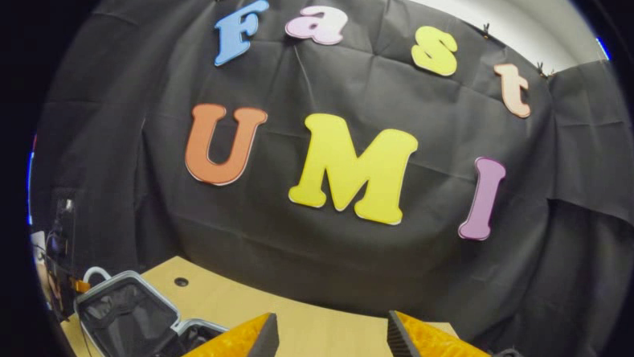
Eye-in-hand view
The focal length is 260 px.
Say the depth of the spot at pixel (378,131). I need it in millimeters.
Around 782 mm.
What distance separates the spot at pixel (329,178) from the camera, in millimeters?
It's 785 mm away.
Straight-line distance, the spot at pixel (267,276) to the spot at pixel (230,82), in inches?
Looks like 34.4 in.
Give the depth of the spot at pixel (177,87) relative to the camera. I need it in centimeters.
It's 100.9 cm away.
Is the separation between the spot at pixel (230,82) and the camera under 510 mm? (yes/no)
no
